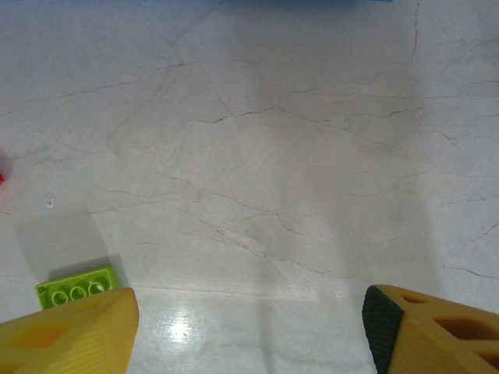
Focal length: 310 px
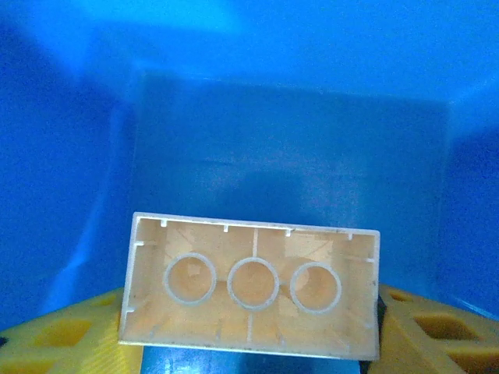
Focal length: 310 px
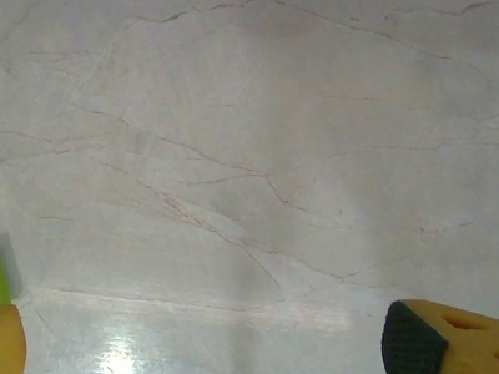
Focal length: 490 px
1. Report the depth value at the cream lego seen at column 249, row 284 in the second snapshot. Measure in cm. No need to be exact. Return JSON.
{"result_cm": 7}
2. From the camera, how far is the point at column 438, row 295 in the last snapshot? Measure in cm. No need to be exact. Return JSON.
{"result_cm": 25}
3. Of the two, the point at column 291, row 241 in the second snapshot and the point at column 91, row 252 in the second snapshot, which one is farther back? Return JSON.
{"result": "point at column 91, row 252 in the second snapshot"}
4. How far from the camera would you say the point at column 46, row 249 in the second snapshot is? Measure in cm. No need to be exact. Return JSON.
{"result_cm": 8}
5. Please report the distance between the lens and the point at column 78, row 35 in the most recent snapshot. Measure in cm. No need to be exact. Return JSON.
{"result_cm": 23}
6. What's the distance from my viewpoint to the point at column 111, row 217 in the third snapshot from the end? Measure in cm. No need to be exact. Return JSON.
{"result_cm": 26}
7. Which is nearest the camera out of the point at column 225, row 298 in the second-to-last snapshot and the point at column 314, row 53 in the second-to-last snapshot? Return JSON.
{"result": "point at column 225, row 298 in the second-to-last snapshot"}
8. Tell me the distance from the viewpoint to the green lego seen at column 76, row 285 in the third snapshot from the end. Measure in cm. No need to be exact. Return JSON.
{"result_cm": 25}
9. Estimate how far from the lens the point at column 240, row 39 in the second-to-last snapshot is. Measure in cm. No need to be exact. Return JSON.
{"result_cm": 10}
